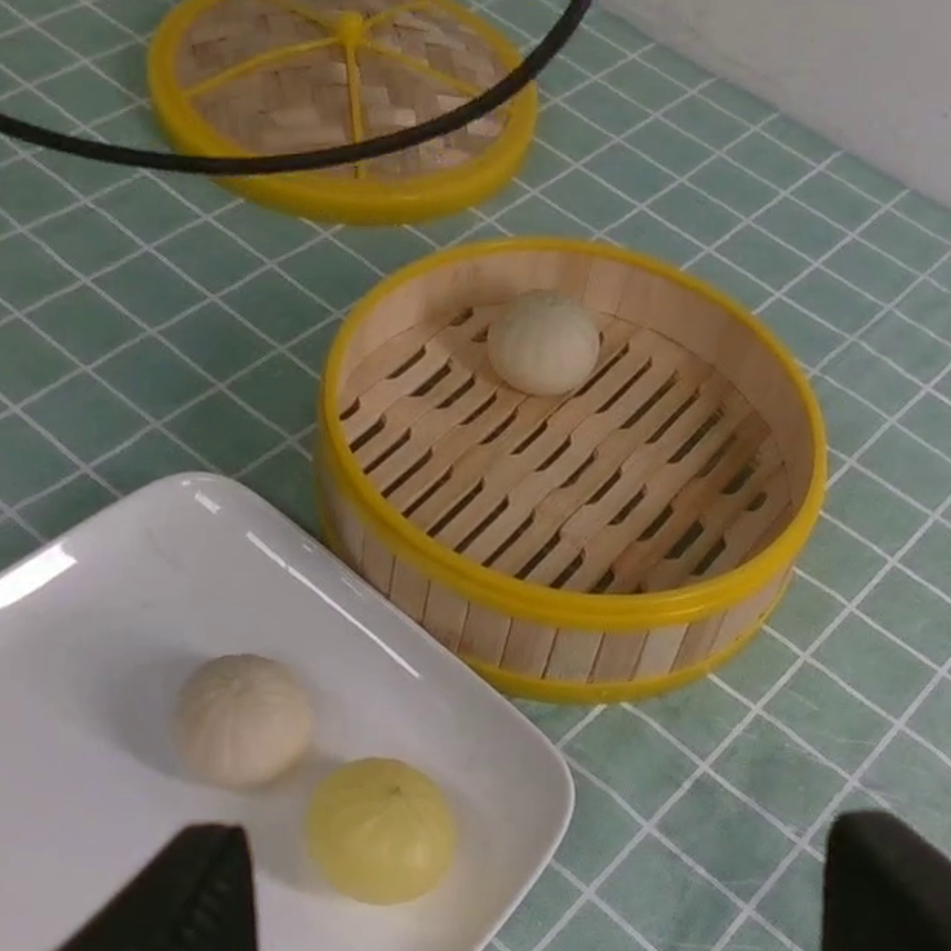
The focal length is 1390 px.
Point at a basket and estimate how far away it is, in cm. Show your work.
Pixel: (579, 525)
Edge pixels: (368, 296), (767, 615)
Size in pixels = sqrt((767 - 368)**2 + (615 - 296)**2) = 511 px
Physical size ~ 22.9 cm
Distance = focal length * physical size / size in pixels = 1390 * 22.9 / 511 = 62.3 cm
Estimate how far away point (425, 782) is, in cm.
51.4
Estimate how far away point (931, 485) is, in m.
0.703
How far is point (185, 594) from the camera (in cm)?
59.1
